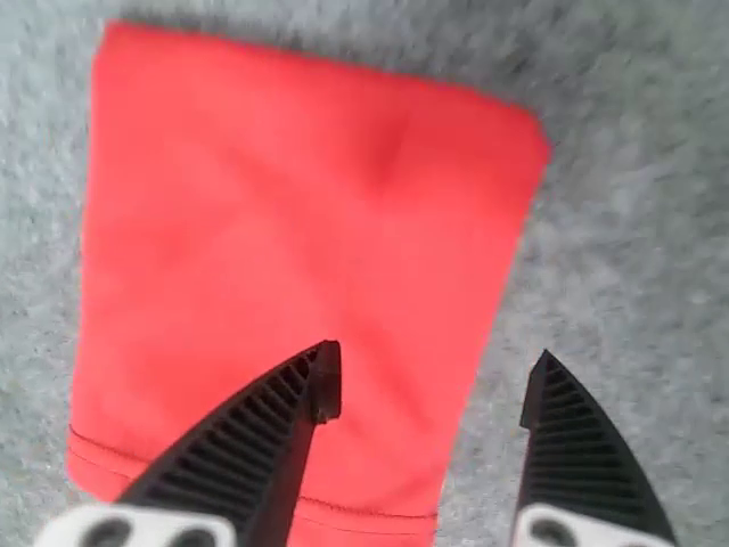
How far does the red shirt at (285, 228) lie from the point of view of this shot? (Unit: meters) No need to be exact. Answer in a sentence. The red shirt at (285, 228) has a depth from the camera of 0.19 m.
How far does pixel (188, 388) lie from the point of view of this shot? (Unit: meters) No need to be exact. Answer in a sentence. Pixel (188, 388) has a depth from the camera of 0.22 m.
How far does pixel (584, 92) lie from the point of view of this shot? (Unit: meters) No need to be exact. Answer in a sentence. Pixel (584, 92) has a depth from the camera of 0.17 m.
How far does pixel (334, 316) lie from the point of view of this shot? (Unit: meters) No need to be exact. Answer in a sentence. Pixel (334, 316) has a depth from the camera of 0.20 m.
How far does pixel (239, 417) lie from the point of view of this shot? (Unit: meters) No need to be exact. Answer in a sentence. Pixel (239, 417) has a depth from the camera of 0.10 m.
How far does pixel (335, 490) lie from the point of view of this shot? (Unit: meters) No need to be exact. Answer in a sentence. Pixel (335, 490) has a depth from the camera of 0.22 m.
